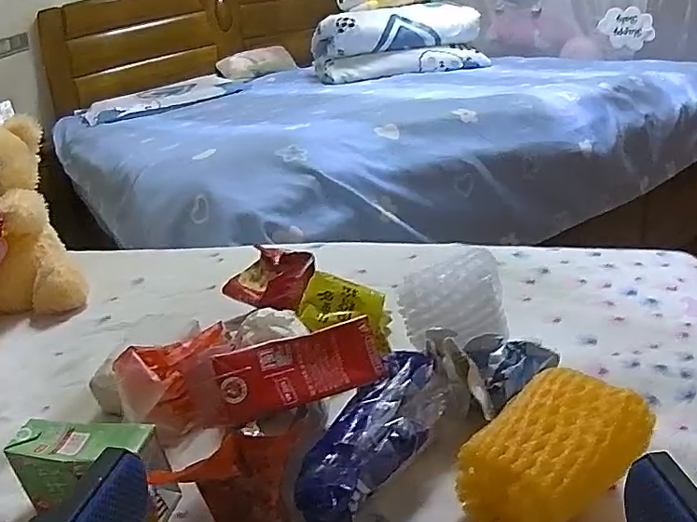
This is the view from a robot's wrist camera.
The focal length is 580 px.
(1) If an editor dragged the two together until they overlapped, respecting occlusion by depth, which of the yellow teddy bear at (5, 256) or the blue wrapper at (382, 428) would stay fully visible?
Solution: the blue wrapper
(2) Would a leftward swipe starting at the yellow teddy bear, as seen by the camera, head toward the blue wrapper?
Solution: no
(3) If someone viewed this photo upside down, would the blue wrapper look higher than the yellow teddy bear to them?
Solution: yes
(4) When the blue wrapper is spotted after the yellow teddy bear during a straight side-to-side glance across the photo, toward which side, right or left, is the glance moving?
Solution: right
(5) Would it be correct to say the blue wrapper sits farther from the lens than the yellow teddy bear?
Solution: no
